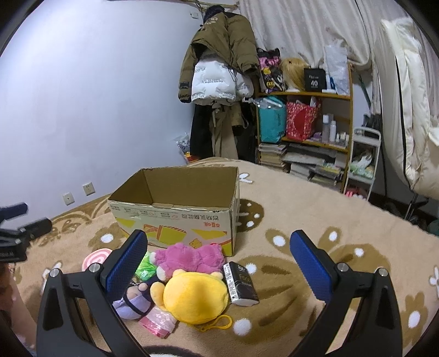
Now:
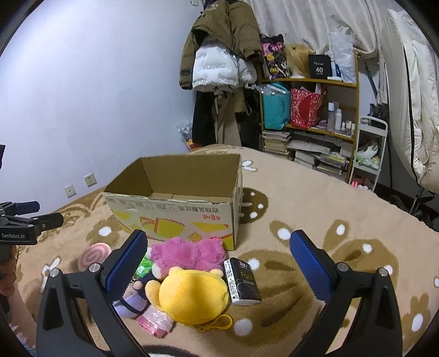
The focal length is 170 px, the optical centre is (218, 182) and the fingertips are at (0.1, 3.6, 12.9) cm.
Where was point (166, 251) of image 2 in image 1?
[170, 255]
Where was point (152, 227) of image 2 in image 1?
[154, 234]
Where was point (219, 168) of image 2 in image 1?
[217, 180]
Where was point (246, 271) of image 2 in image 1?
[244, 274]
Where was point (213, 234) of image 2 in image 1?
[213, 240]
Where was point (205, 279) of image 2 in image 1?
[207, 280]
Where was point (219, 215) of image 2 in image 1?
[219, 223]
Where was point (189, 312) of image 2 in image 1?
[192, 312]
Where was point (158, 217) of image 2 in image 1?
[161, 224]
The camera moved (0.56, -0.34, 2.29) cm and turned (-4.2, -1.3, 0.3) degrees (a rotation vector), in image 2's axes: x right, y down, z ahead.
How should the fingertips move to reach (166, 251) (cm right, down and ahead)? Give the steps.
Match in image 1: (170, 255)
Lens distortion: too large to triangulate
Estimated depth ≈ 20.8 cm
Right of the camera ≈ -7.1 cm
Down from the camera ≈ 9.4 cm
Offset = (right, down, depth) - fingertips = (-7.1, 9.4, 20.8) - (0.1, 3.6, 12.9) = (-7.2, 5.8, 7.9) cm
Would the fingertips close on that exact spot? no
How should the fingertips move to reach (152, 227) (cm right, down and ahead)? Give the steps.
Match in image 1: (154, 234)
Lens distortion: small
Without the rotation = (154, 234) rotated by (4.2, 1.3, -0.3) degrees = (160, 221)
Shift in x = 160 - 152 = 8 px, too small to triangulate
Estimated depth ≈ 28.0 cm
Right of the camera ≈ -12.0 cm
Down from the camera ≈ 8.1 cm
Offset = (right, down, depth) - fingertips = (-12.0, 8.1, 28.0) - (0.1, 3.6, 12.9) = (-12.1, 4.5, 15.1) cm
Would the fingertips close on that exact spot? no
